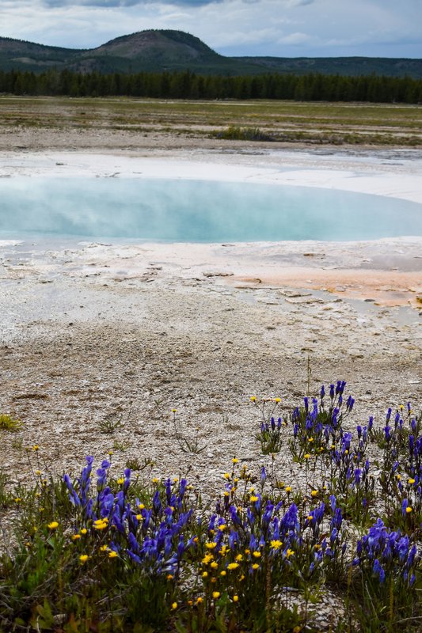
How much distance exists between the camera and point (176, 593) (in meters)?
3.04

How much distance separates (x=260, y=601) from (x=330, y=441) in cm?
252

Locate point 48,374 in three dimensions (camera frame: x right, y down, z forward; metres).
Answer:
(-1.68, 0.60, 6.53)

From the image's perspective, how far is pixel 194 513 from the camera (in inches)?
149

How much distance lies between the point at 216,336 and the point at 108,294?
231 cm

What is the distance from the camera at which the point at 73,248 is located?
12.3 m

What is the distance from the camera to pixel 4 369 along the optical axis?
660 centimetres

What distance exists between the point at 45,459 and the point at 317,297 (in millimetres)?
5557

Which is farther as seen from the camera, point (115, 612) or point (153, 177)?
point (153, 177)

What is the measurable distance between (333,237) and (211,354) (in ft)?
25.1

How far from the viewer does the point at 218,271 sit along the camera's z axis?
426 inches

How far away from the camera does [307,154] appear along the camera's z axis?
2991cm

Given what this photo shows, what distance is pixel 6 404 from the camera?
5.82 m

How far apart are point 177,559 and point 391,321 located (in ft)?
20.2

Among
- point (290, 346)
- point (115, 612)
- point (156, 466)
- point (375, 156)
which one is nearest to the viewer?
point (115, 612)

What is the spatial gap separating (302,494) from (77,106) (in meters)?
71.6

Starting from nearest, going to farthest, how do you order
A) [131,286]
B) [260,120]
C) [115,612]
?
[115,612] < [131,286] < [260,120]

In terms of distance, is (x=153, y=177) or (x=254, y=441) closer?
(x=254, y=441)

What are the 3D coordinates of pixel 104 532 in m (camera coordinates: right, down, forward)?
(-0.55, 1.12, 3.27)

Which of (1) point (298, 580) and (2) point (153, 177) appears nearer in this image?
(1) point (298, 580)

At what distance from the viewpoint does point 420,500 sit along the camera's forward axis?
391cm

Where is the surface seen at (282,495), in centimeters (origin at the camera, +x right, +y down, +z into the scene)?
(50, 125, 439)

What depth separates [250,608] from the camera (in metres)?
3.03
